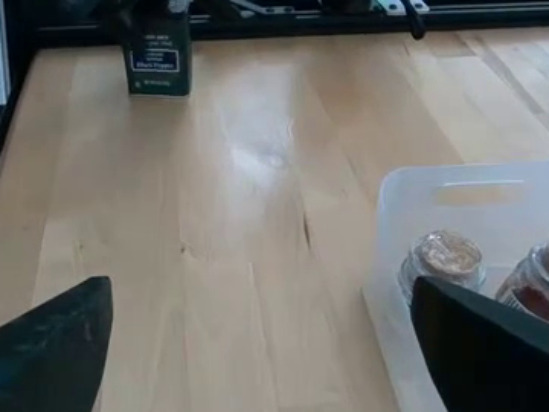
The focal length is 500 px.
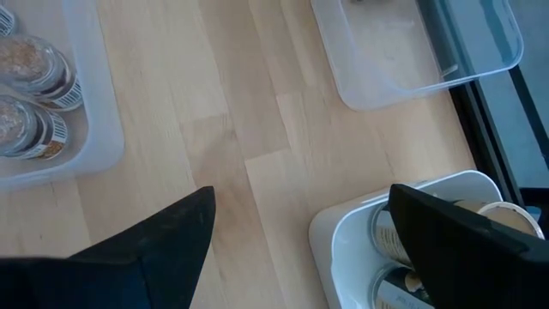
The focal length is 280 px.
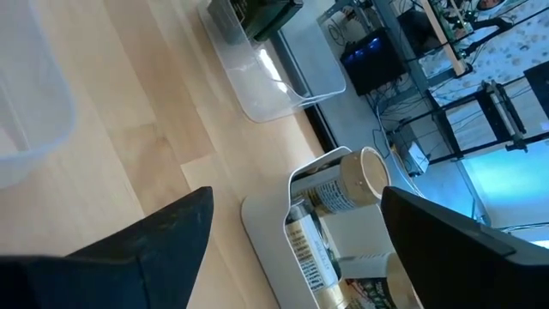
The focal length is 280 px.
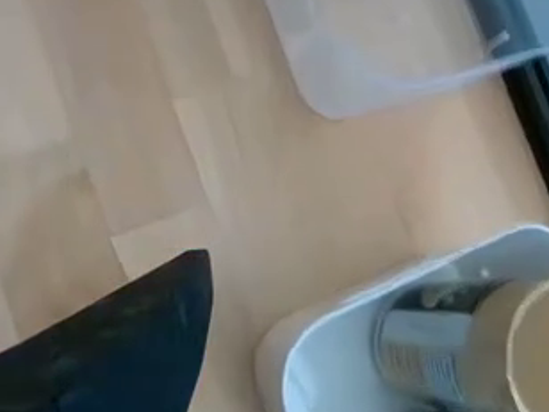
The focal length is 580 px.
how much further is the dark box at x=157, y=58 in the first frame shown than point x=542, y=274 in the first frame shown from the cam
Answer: 160 mm.
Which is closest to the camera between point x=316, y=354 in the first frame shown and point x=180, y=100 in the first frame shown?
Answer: Point x=316, y=354 in the first frame shown.
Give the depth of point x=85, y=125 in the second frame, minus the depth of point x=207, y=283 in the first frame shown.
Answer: -73 mm.
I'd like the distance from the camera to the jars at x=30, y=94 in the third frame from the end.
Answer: 191 mm.
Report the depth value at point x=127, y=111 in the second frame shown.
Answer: 248 mm.
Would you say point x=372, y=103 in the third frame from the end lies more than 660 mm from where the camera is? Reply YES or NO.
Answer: NO.
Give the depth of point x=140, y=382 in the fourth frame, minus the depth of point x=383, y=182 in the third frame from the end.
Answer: -201 mm.
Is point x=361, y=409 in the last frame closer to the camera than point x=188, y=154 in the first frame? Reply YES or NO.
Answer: YES.
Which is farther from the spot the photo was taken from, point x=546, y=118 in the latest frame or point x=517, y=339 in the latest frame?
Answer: Point x=546, y=118 in the latest frame.
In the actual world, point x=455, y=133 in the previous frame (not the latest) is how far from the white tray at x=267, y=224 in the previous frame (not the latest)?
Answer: 3060 mm.
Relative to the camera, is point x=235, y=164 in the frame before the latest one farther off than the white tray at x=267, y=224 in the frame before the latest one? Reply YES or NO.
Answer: YES.
